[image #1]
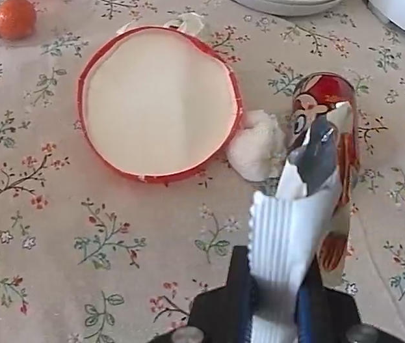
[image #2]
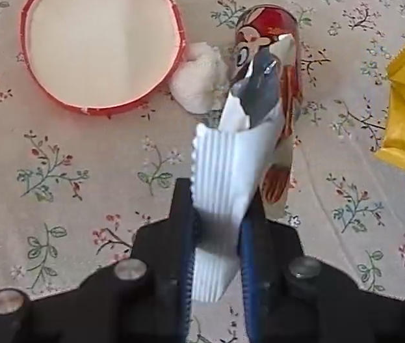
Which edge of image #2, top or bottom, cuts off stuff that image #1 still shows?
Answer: top
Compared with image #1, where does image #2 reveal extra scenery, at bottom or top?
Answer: bottom
